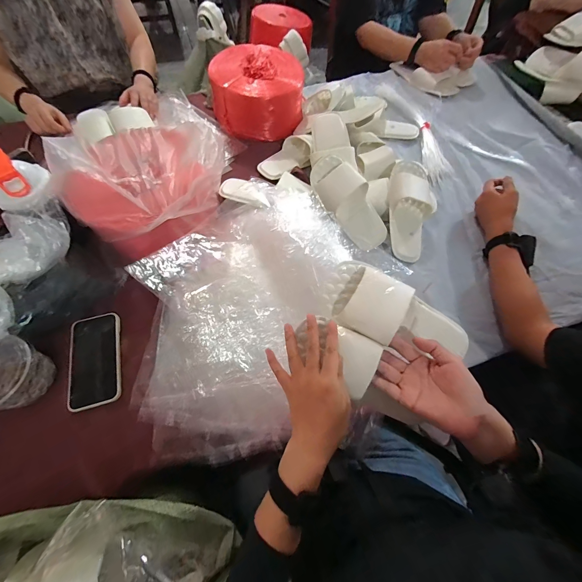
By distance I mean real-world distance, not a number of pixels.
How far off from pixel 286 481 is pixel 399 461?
0.790 ft

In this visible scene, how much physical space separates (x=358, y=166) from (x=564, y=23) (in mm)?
839

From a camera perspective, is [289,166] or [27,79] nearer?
[289,166]

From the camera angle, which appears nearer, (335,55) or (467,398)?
(467,398)

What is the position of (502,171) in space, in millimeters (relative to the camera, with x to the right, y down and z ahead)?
(555, -313, 701)

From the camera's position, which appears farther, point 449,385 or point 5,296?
point 5,296

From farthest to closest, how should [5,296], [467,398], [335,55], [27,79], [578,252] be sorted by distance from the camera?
1. [335,55]
2. [27,79]
3. [578,252]
4. [5,296]
5. [467,398]

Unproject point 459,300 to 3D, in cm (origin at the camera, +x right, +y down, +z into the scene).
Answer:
(35.6, 2.0, 56.4)

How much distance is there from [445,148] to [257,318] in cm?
71.3

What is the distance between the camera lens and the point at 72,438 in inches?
16.65

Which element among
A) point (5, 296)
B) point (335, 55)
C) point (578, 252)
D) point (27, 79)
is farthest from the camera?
point (335, 55)

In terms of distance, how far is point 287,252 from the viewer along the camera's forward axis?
489mm

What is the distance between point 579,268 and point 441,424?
0.557 m

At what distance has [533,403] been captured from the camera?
569mm

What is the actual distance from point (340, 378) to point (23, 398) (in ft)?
1.614

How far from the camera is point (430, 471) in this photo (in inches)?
17.03

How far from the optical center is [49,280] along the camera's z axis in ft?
1.519

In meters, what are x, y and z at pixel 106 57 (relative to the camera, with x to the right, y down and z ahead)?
(-0.576, -0.727, 0.832)

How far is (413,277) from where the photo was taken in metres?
0.584

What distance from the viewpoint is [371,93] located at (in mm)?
845

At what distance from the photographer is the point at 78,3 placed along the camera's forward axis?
0.736 meters

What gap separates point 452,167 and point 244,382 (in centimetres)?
73.9

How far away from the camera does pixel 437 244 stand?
2.003ft
